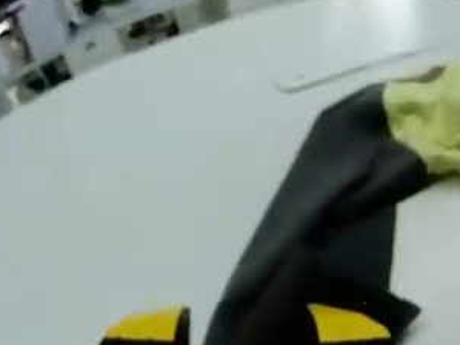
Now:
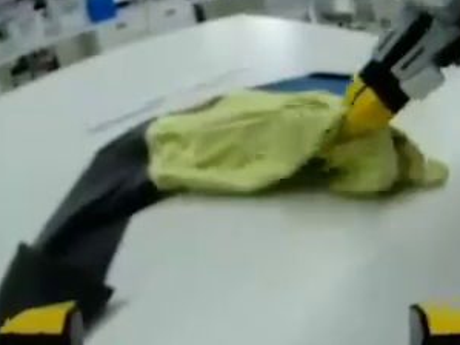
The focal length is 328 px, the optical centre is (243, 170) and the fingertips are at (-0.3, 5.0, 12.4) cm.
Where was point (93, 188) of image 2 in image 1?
[335, 166]
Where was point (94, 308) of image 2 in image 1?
[399, 329]
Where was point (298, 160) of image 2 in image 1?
out of view
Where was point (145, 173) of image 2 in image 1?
[409, 151]
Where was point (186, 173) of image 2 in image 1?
[457, 155]
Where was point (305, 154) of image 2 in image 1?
out of view
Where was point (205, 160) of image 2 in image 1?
out of view
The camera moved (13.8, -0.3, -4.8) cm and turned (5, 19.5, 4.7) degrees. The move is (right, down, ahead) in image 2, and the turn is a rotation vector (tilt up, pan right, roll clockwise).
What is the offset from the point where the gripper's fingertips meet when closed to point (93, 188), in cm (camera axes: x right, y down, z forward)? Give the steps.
Match in image 1: (335, 166)
Lens distortion: too large to triangulate
Depth ≈ 31.6 cm
Right of the camera ≈ -15.7 cm
Down from the camera ≈ 1.9 cm
Offset = (right, down, depth) - fingertips = (-15.7, 1.9, 31.6) - (-0.3, 5.0, 12.4) = (-15.4, -3.1, 19.2) cm
Between the fingers? no
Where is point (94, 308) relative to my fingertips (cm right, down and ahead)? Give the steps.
Match in image 1: (399, 329)
Lens distortion: too large to triangulate
Depth ≈ 19.4 cm
Right of the camera ≈ -10.2 cm
Down from the camera ≈ 9.5 cm
Offset = (right, down, depth) - fingertips = (-10.2, 9.5, 19.4) - (-0.3, 5.0, 12.4) = (-9.9, 4.5, 7.0) cm
Between the fingers? no
